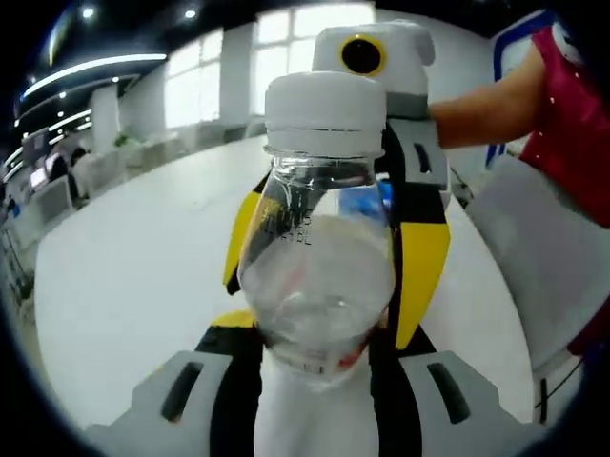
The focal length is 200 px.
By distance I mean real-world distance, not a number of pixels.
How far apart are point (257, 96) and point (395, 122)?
10.008 ft

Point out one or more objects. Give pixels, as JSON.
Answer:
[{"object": "white cap", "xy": [324, 114]}, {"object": "white bench", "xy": [132, 286]}, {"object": "clear bottle", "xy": [320, 276]}]

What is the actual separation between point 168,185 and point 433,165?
26.61 inches

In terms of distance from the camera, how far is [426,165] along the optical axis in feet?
0.302

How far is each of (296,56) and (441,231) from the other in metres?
2.965

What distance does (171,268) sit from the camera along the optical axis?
221 mm

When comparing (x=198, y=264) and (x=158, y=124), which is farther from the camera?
(x=158, y=124)

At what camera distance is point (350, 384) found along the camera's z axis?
12.2 cm

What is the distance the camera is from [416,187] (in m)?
0.089

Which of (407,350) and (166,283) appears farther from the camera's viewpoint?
(166,283)

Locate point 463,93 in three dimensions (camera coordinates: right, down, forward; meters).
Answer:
(1.836, -1.577, 1.551)

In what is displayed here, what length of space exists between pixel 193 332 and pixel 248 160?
696 mm

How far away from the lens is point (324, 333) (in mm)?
61

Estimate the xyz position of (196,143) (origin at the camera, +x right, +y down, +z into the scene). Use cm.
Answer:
(-137.9, -95.1, 198.6)

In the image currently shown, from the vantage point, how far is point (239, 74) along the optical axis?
2.305 m

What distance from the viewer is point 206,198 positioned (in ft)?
1.380

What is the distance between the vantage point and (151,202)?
15.82 inches

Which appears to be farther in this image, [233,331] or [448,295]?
[448,295]
